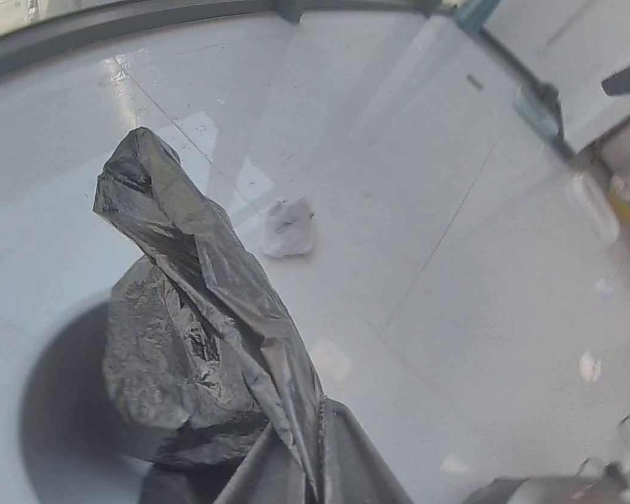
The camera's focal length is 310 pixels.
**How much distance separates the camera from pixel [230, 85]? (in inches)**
about 27.3 in

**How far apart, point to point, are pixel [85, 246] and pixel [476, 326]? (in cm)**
about 80.1 cm

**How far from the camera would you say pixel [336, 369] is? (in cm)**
about 50.7 cm

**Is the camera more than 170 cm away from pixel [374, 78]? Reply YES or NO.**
NO

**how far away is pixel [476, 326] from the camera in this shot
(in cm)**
about 68.1 cm

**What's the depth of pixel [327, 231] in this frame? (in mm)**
about 620 mm

